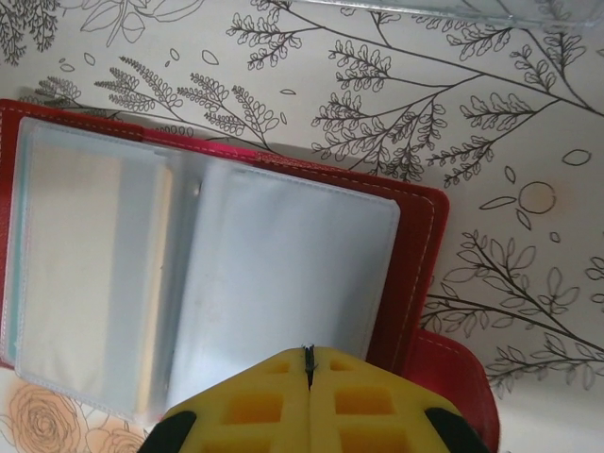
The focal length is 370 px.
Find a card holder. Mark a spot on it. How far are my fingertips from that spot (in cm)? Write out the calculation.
Where the fingertips would meet: at (309, 366), depth: about 9.3 cm
Card holder: at (166, 268), depth: about 11.9 cm
Ahead = object depth - fingertip depth = 11.9 - 9.3 = 2.6 cm
Right of the fingertips: about -4.6 cm
Down from the fingertips: about -2.2 cm
Distance = sqrt(ahead^2 + right^2 + down^2) = sqrt(2.6^2 + (-4.6)^2 + (-2.2)^2) = 5.7 cm
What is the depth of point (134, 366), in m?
0.125
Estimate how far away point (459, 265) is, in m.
0.106
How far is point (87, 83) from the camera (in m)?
0.132
